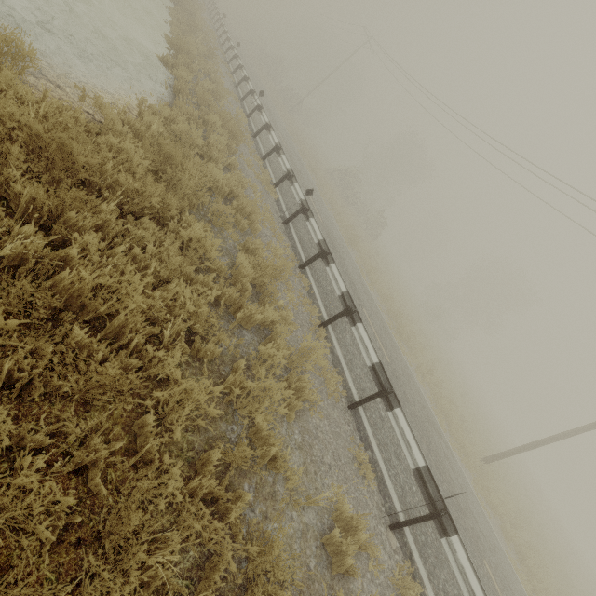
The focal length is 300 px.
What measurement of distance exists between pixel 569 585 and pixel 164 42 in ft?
97.9

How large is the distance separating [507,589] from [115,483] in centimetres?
998

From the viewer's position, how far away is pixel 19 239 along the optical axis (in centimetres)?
250

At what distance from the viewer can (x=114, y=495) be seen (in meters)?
2.36

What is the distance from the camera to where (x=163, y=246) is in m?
4.14

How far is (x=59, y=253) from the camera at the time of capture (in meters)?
2.75

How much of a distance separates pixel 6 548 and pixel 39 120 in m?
4.02

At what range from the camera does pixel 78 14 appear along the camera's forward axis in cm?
696

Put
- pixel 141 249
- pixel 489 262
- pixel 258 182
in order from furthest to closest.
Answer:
pixel 489 262 > pixel 258 182 > pixel 141 249

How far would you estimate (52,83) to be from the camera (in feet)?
14.9

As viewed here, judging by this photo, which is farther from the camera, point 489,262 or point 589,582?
point 489,262

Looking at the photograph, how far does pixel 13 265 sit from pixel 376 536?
5.54 metres

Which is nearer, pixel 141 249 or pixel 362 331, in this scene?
pixel 141 249

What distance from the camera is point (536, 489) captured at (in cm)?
3184

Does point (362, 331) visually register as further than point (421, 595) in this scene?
Yes

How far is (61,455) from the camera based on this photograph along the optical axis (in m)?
2.23

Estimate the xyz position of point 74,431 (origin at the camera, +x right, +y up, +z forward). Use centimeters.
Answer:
(-174, -104, 231)

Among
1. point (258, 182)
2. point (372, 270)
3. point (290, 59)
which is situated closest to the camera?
point (258, 182)
